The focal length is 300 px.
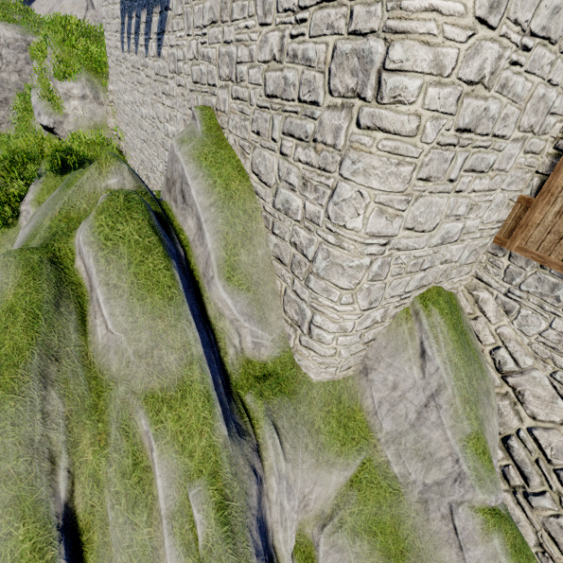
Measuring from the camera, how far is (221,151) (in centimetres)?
632

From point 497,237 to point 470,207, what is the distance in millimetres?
1818

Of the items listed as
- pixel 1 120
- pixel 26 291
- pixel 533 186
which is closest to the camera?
pixel 26 291

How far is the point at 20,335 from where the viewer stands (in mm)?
3905

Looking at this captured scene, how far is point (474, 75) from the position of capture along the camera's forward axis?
11.3 feet

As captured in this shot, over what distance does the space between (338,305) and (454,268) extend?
9.50 feet

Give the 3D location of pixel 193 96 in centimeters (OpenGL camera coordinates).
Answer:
(-221, 460, -765)

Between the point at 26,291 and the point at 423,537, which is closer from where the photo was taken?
the point at 26,291

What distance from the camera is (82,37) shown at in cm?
2106

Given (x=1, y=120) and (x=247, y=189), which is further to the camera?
(x=1, y=120)

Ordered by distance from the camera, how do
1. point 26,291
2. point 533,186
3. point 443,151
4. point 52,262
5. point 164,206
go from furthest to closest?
point 164,206 → point 533,186 → point 52,262 → point 26,291 → point 443,151

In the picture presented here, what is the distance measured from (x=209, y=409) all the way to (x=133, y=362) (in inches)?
48.8

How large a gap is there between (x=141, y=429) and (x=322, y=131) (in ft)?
15.5

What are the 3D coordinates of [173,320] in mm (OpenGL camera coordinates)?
(-1567, -567, -4340)

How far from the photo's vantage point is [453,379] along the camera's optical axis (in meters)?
5.30

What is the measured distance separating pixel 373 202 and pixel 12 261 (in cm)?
526

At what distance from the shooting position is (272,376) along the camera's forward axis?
5.62 metres

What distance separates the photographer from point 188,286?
520 centimetres

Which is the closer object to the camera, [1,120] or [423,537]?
[423,537]

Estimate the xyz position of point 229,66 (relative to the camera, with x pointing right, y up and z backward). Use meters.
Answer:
(-1.01, 4.14, -5.95)

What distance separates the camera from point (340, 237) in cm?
438

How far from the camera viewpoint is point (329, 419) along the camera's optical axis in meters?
5.71

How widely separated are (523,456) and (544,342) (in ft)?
8.03
